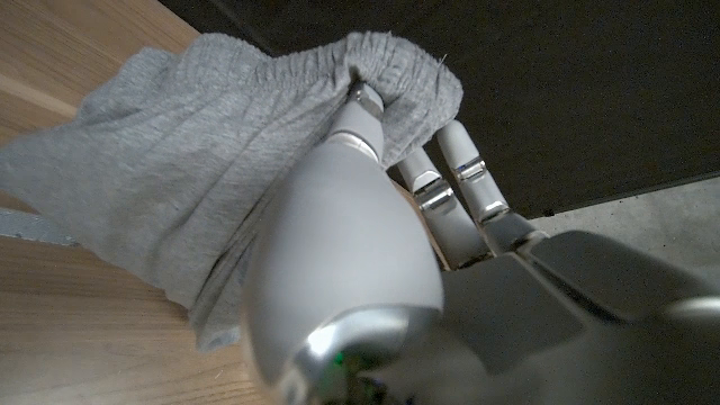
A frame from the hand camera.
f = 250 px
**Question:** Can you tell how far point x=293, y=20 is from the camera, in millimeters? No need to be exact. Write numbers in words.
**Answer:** three hundred six millimetres

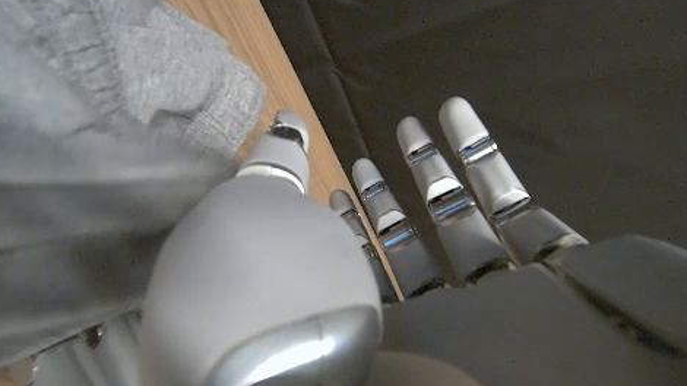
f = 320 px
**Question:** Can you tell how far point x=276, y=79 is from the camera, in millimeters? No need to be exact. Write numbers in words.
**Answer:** three hundred fifty-three millimetres

